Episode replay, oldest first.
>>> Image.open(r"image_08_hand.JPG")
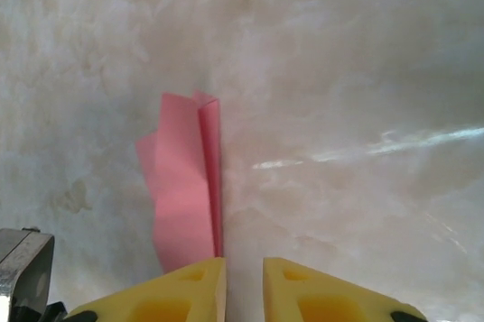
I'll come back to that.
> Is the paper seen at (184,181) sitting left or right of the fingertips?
The answer is left.
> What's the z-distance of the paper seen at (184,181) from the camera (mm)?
Depth: 204 millimetres.
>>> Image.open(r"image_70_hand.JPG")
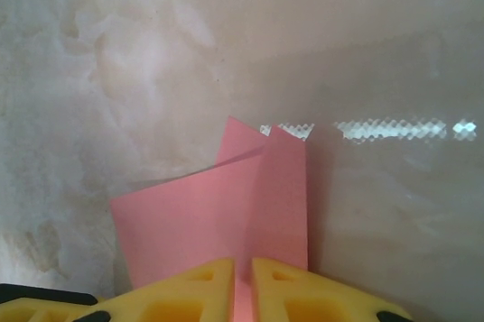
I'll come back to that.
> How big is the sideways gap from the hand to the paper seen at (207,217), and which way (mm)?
Close to 11 millimetres to the left.
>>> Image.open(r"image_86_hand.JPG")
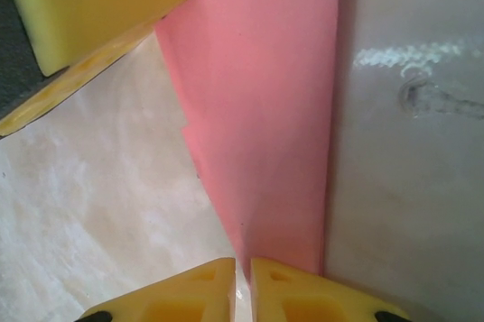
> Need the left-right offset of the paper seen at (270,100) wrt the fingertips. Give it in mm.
Something like 5 millimetres to the right.
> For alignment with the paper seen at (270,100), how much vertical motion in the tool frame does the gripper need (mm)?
Should be 47 millimetres up.
